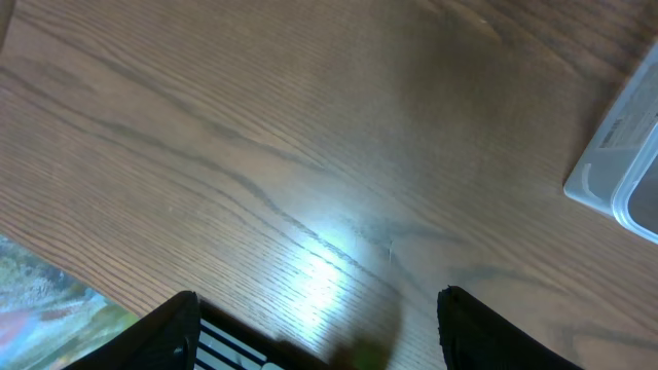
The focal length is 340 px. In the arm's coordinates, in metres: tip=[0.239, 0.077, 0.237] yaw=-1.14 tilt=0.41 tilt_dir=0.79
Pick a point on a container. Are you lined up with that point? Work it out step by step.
Container: at (611, 184)
Going straight down, the gripper lands at: (366, 201)
Offset right in the image ≈ 0.174 m
Offset up in the image ≈ 0.027 m
Image right, in the arm's axes = (cos(yaw), sin(yaw)) = (cos(-1.14), sin(-1.14)) = (0.418, -0.909)
Image up, in the arm's axes = (-sin(yaw), cos(yaw)) = (0.909, 0.418)
Move = offset right × image right + offset up × image up = 0.174 × (0.418, -0.909) + 0.027 × (0.909, 0.418) = (0.097, -0.147) m
New position = tip + move = (0.239, 0.077) + (0.097, -0.147) = (0.336, -0.070) m
Length of the move = √(0.097² + (-0.147)²) = 0.176 m
Lined up (within 0.02 m)? 0.176 ≥ 0.02, so no
